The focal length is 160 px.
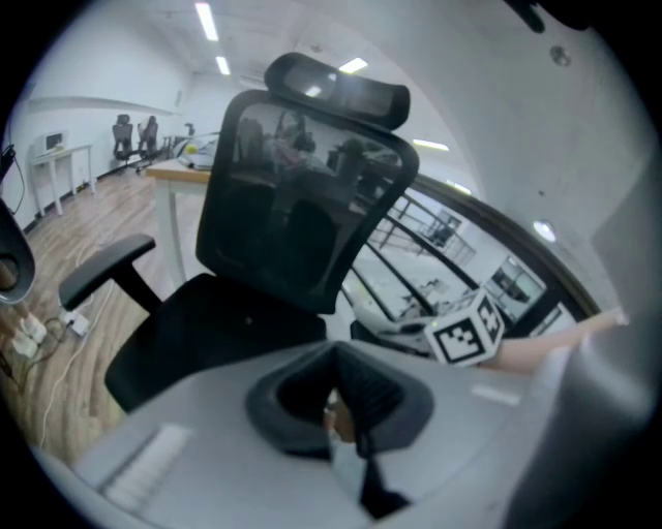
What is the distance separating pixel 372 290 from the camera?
31.14 inches

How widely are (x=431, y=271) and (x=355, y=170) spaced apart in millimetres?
3786

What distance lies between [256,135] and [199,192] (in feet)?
0.756

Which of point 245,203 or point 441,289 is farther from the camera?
point 441,289

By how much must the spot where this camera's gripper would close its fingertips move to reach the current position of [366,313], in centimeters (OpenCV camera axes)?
(5.9, 4.3, 18.5)

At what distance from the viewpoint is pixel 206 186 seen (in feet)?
1.104

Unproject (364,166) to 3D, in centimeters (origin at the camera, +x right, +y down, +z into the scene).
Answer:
(7.6, -23.3, 32.7)

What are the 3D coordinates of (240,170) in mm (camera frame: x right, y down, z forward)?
(-225, -231, 313)

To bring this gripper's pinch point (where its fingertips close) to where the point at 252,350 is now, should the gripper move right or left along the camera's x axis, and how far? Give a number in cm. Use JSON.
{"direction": "left", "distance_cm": 20.7}

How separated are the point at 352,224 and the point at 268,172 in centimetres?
24.0

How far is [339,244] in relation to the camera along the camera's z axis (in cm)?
38.4

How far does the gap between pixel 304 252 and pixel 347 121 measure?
0.344m

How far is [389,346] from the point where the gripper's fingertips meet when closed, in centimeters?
18.5

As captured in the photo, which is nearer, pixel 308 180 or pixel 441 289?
pixel 308 180

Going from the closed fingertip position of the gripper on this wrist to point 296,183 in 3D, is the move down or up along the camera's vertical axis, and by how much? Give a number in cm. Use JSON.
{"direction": "up", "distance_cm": 24.5}

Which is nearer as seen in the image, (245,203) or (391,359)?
(391,359)

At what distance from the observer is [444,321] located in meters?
0.156

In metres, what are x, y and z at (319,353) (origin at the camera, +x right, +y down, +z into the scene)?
(-0.009, 0.058, 0.093)

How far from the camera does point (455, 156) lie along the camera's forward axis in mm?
2756

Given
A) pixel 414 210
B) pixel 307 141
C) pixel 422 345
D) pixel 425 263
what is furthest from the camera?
pixel 425 263

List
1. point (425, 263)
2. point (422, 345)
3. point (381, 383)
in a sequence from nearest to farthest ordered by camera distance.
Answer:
point (381, 383) → point (422, 345) → point (425, 263)

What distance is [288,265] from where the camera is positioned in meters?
0.403

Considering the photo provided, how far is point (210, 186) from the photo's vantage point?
0.314 m

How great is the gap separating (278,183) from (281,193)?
0.086 feet

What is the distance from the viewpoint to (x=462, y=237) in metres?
3.614

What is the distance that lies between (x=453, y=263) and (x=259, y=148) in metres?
0.680

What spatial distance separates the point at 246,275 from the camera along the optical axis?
0.423m
